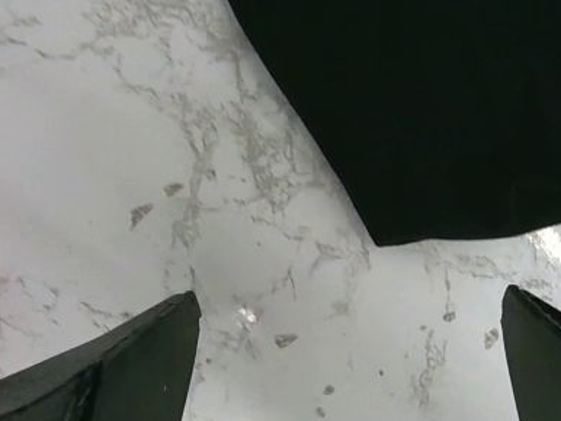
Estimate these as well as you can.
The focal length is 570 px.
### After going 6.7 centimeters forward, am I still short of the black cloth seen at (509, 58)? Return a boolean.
True

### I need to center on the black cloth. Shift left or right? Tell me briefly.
Right, as far as I can tell.

